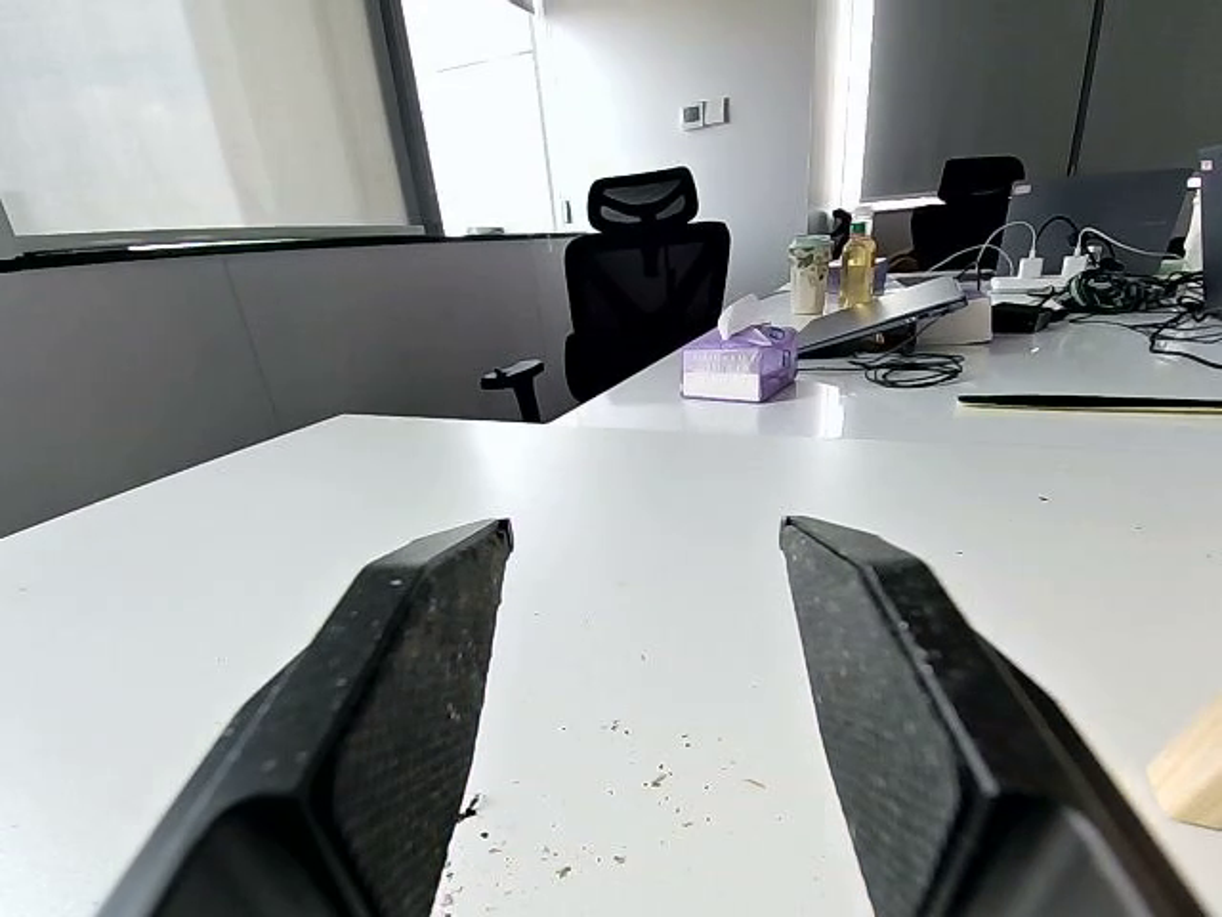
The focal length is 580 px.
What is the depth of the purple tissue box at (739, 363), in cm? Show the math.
True size: about 12.7 cm
Edges: (682, 363), (795, 363)
Size in the image = 795 - 682 = 113 px
Distance = focal length * true size / size in the image = 580 * 12.7 / 113 = 65.2 cm
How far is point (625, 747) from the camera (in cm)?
20.6
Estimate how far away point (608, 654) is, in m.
0.253
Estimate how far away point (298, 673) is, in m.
0.058
